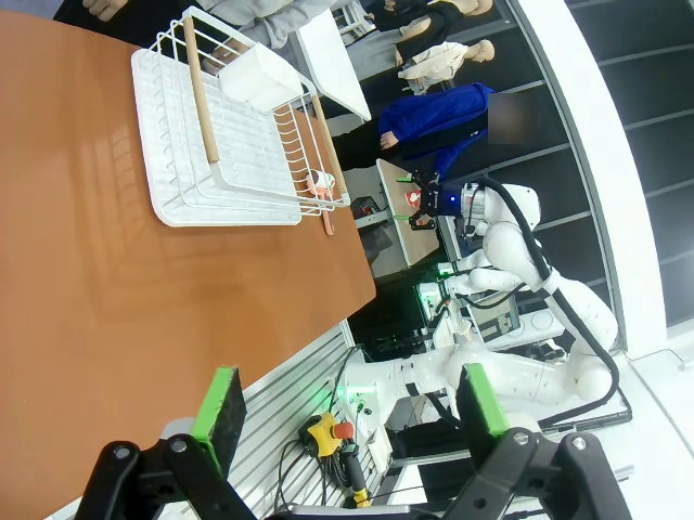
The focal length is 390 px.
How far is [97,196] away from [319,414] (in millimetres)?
684

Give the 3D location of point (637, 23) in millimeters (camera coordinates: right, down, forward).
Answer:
(3034, -2537, 2694)

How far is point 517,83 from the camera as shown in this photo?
3.41 meters

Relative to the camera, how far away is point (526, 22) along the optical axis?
310.0 cm

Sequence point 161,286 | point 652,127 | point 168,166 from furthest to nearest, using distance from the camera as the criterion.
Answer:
point 652,127
point 168,166
point 161,286

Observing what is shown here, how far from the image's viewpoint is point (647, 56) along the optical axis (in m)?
2.76

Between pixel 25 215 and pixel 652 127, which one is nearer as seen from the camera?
pixel 25 215

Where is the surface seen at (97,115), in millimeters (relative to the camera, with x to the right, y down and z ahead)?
(-332, -200, 422)

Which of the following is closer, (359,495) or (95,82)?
(95,82)

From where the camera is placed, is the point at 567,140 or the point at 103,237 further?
the point at 567,140

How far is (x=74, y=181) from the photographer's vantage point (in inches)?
14.79

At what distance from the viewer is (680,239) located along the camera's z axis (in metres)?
3.06

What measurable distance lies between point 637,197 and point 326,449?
3.83 meters

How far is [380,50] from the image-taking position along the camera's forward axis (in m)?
2.67

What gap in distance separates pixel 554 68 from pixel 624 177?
124.4 centimetres

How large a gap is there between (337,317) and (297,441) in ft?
0.99

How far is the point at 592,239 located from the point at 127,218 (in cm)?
422.1

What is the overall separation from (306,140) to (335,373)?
24.94 inches

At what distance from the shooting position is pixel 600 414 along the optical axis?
2.32 metres

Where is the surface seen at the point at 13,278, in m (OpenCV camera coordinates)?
(-0.322, 0.013, 0.282)

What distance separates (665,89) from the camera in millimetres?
2784

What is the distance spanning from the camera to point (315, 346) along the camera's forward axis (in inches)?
37.59

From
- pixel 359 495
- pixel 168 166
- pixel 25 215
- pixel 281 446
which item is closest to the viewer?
pixel 25 215
